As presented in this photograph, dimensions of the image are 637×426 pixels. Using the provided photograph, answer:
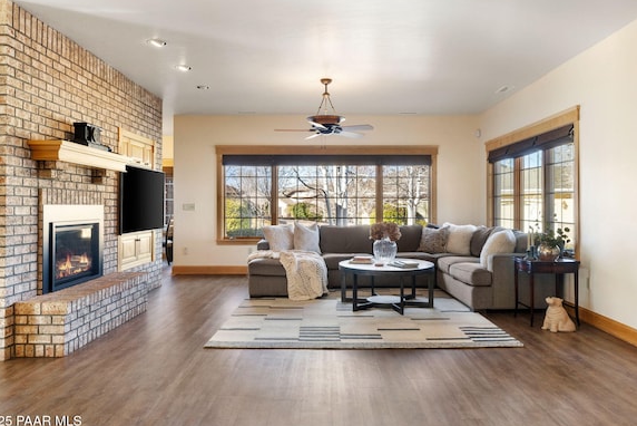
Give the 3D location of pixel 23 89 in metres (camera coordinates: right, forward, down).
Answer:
(-2.41, 3.75, -1.01)

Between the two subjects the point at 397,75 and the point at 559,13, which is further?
the point at 397,75

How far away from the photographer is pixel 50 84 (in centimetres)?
411

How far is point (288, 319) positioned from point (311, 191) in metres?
3.76

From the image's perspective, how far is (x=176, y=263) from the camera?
790cm

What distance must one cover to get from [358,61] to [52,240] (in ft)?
11.3

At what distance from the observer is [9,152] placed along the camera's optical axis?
357 cm

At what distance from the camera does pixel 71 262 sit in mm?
4469

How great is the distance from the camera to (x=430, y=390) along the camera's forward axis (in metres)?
2.87

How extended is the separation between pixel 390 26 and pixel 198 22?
5.38 ft

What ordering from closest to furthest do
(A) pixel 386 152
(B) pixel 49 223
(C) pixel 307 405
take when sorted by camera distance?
(C) pixel 307 405 < (B) pixel 49 223 < (A) pixel 386 152

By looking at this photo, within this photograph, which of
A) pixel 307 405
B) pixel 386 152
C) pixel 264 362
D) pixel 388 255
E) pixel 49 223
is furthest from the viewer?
pixel 386 152

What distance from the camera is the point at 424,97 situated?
6.53 m

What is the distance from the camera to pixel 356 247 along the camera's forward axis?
705 centimetres

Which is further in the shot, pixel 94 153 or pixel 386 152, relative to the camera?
pixel 386 152

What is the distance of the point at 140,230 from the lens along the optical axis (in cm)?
594

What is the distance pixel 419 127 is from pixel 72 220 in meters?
5.64

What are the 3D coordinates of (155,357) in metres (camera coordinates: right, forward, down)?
(-1.26, 3.54, 1.11)

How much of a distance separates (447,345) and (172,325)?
261 centimetres

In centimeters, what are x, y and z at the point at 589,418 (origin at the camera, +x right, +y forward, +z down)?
(148, 247, 112)

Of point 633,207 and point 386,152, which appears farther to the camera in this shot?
point 386,152

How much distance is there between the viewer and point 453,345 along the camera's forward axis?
3777 mm

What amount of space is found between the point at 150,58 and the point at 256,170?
11.1 ft
